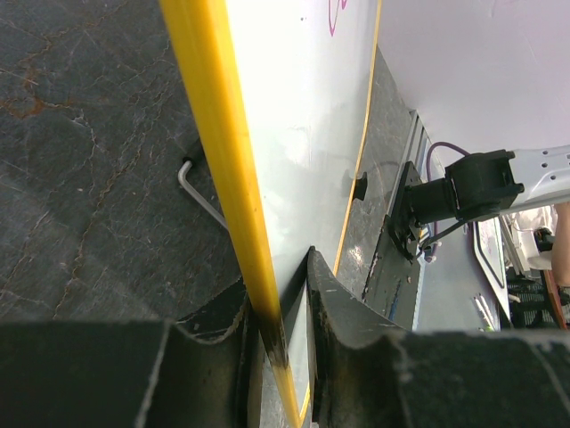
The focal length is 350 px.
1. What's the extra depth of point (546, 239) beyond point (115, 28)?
112.3 cm
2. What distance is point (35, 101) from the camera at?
17.5 cm
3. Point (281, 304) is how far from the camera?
10.1 cm
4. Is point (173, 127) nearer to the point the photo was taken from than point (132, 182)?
no
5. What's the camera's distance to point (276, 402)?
25.0 cm
